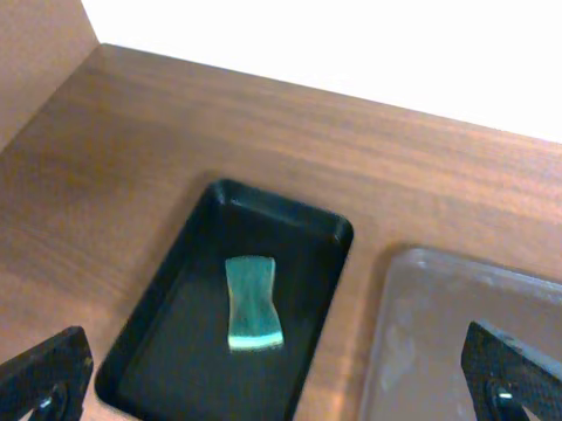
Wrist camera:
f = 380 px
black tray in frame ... yep
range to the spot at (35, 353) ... 8 cm
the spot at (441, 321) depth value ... 42 cm
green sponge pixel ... (253, 305)
